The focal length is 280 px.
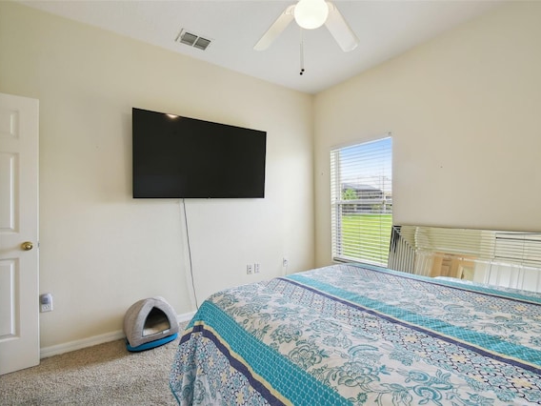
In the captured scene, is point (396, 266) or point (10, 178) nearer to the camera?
point (10, 178)

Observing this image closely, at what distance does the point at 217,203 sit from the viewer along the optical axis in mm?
3031

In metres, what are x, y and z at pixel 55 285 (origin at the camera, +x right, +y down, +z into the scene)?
(-1.71, 0.66, 2.29)

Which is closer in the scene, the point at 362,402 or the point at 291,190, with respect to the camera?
the point at 362,402

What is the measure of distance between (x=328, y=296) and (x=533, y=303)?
40.5 inches

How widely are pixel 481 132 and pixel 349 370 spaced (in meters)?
2.30

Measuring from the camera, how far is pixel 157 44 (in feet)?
8.82

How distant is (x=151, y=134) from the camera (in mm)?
2560

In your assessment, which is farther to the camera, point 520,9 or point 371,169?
point 371,169

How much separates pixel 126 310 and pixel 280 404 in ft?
7.28

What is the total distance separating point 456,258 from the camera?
2.21 m

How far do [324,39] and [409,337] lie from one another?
251 cm

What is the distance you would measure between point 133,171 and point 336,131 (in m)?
2.34

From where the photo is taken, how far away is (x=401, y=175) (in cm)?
275

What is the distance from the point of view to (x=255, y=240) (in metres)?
3.29

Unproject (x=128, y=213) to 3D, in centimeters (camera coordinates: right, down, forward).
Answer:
(-129, 10, 258)

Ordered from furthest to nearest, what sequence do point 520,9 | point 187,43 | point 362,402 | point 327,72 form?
point 327,72
point 187,43
point 520,9
point 362,402

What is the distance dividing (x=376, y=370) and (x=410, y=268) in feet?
6.62

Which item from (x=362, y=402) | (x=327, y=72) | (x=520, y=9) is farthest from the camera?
(x=327, y=72)

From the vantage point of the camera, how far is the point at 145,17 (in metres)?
2.31

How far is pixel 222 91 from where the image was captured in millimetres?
3076

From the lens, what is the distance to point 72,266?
7.72 feet

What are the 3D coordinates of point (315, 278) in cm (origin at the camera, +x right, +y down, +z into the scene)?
(30, 49, 178)
